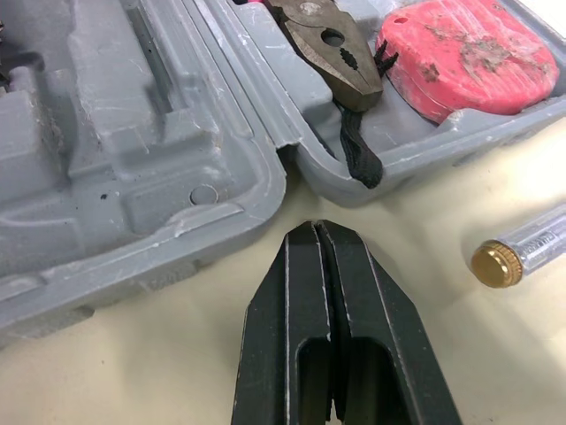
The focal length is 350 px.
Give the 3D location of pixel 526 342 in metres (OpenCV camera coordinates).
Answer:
(0.069, 0.037, 0.095)

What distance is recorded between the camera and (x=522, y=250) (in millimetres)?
96

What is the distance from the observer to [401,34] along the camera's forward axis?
4.77 inches

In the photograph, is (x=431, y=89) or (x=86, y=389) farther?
(x=431, y=89)

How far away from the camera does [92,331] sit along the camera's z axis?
0.08 m

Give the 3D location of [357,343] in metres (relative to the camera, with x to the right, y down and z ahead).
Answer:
(0.013, 0.022, 0.058)

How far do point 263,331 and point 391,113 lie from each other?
0.302 ft

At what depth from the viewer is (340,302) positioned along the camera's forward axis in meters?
0.07

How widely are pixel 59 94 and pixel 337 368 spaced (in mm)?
112

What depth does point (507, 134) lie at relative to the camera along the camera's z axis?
0.10 metres

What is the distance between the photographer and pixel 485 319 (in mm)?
97

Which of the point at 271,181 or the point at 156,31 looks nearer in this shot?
the point at 271,181

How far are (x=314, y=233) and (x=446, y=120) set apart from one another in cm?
5.8

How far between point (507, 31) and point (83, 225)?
155mm

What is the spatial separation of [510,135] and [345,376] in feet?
0.30

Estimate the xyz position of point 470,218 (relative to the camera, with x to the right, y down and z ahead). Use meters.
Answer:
(0.061, 0.002, 0.111)

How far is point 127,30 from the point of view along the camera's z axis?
0.11 m

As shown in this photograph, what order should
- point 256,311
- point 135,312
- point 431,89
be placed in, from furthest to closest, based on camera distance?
point 431,89 > point 135,312 > point 256,311

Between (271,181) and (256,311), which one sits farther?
(271,181)

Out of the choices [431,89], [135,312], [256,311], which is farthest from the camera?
[431,89]

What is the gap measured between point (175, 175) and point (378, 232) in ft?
0.20

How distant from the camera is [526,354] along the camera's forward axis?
0.09 m

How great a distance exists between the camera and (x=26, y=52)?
0.375 ft
